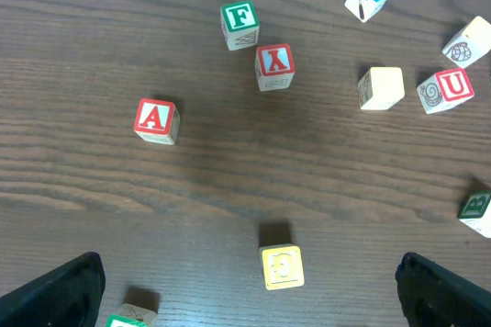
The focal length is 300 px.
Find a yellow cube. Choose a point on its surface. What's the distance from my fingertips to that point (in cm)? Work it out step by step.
Where the fingertips would meet: pixel (244, 270), depth: about 9.5 cm
Yellow cube: pixel (279, 256), depth: about 23.3 cm
Ahead = object depth - fingertip depth = 23.3 - 9.5 = 13.8 cm
Right of the fingertips: about 2.6 cm
Down from the fingertips: about 3.8 cm
Total distance = sqrt(ahead^2 + right^2 + down^2) = sqrt(13.8^2 + 2.6^2 + 3.8^2) = 14.5 cm
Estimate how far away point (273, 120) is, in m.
0.287
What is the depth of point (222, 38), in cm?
30.2
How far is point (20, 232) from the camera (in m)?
0.255
